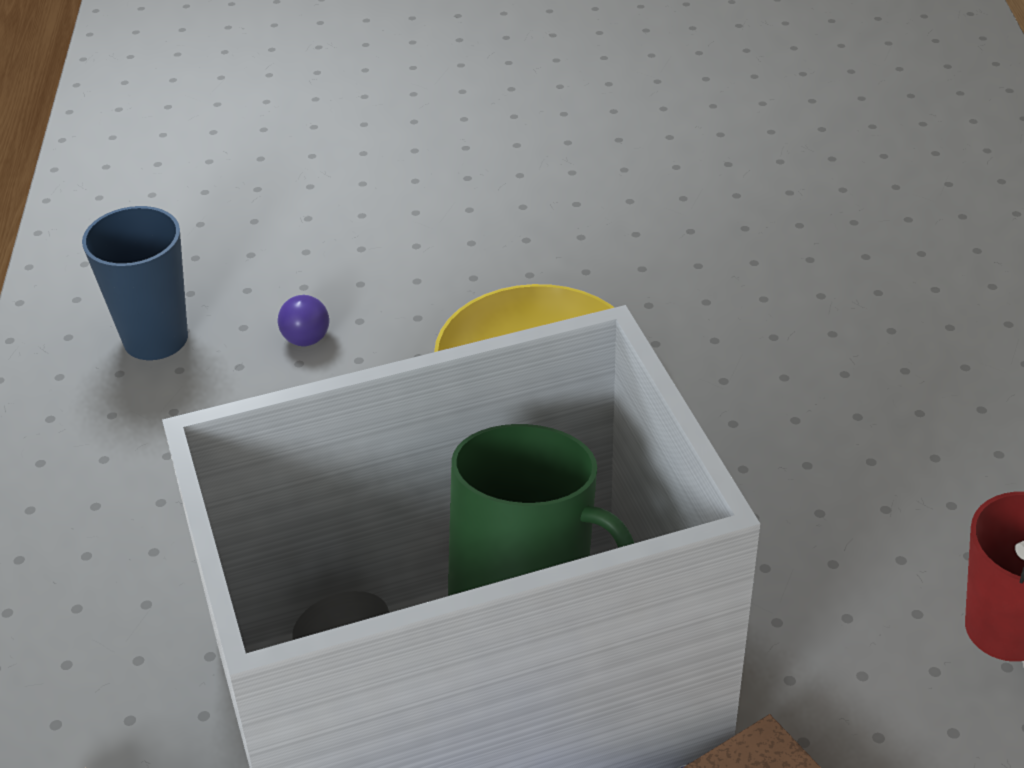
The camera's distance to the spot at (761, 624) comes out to 112 centimetres.
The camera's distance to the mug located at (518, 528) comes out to 93 centimetres.
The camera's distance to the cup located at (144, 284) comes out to 127 centimetres.
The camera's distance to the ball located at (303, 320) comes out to 131 centimetres.
